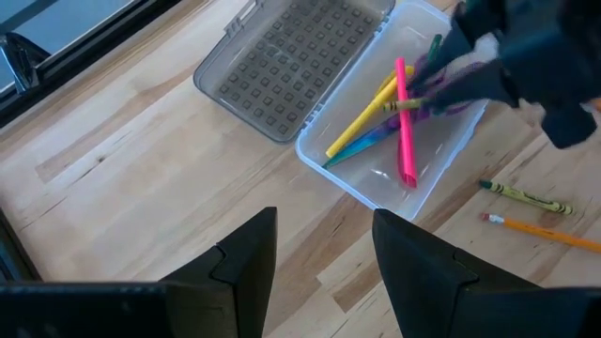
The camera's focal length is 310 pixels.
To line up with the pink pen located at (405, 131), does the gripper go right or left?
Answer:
right
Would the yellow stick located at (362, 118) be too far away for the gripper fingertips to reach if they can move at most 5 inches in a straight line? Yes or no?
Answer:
Yes.
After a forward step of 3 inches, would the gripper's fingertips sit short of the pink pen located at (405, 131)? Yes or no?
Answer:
Yes.
